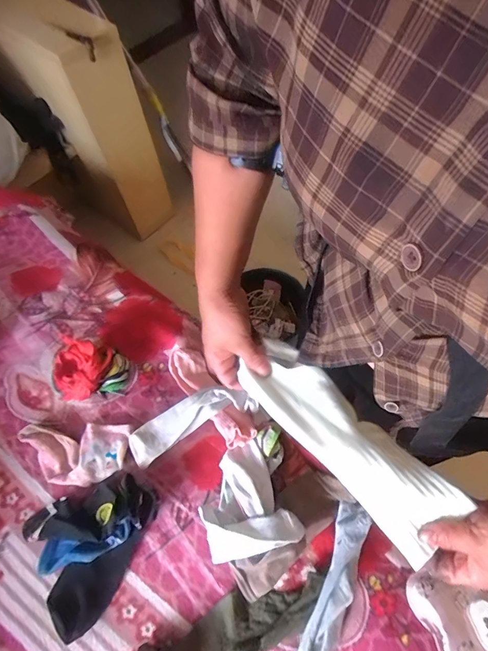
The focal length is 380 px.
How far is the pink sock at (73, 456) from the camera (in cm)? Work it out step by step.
Endpoints: (17, 436), (131, 434)
Actual size ≈ 18.0 cm
Size in the image = √((131 − 17)² + (436 − 434)²) = 114 px
Distance = focal length × actual size ÷ size in the image = 380 × 18.0 ÷ 114 = 60.0 cm
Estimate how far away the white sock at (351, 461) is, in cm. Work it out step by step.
Endpoints: (239, 361), (433, 555)
Actual size ≈ 27.5 cm
Size in the image = √((433 − 239)² + (555 − 361)²) = 274 px
Distance = focal length × actual size ÷ size in the image = 380 × 27.5 ÷ 274 = 38.1 cm
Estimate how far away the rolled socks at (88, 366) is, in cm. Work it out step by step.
Endpoints: (51, 369), (134, 369)
Actual size ≈ 14.2 cm
Size in the image = 134 − 51 = 83 px
Distance = focal length × actual size ÷ size in the image = 380 × 14.2 ÷ 83 = 65.0 cm
